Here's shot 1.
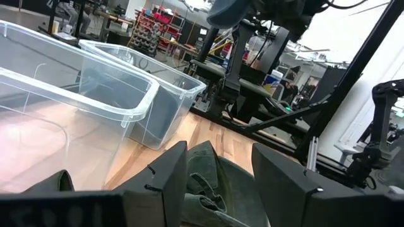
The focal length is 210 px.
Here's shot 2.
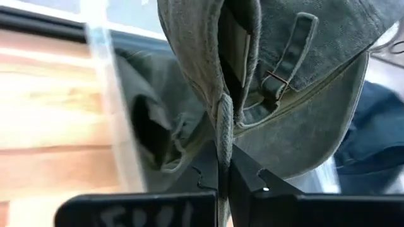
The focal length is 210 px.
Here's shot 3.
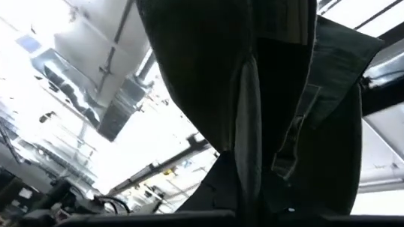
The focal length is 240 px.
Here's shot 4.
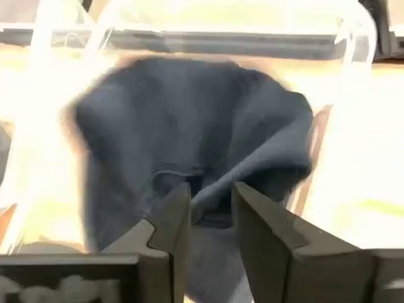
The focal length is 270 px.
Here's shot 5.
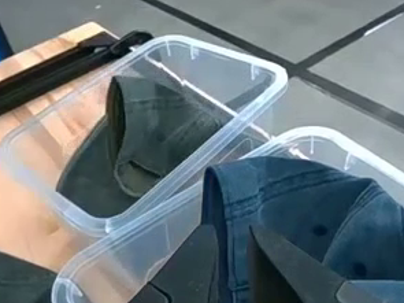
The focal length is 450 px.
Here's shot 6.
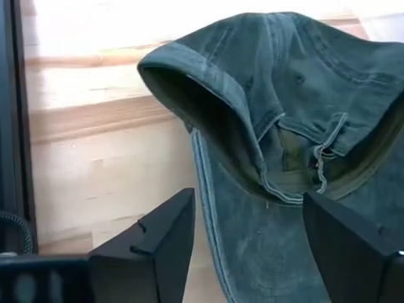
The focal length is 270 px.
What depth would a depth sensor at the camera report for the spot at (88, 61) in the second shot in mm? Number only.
280
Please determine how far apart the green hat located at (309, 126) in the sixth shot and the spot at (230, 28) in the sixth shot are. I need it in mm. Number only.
98
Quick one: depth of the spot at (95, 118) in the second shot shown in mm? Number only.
265
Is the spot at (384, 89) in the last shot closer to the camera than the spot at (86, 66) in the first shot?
yes
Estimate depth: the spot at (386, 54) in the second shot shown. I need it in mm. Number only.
2686
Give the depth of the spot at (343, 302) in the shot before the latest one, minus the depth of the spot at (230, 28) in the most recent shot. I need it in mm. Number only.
-135
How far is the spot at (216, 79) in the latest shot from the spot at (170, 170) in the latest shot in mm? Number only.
90
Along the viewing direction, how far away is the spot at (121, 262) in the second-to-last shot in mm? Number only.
334
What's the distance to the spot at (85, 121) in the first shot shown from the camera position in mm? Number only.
239
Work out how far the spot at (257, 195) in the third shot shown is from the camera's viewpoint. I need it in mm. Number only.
73
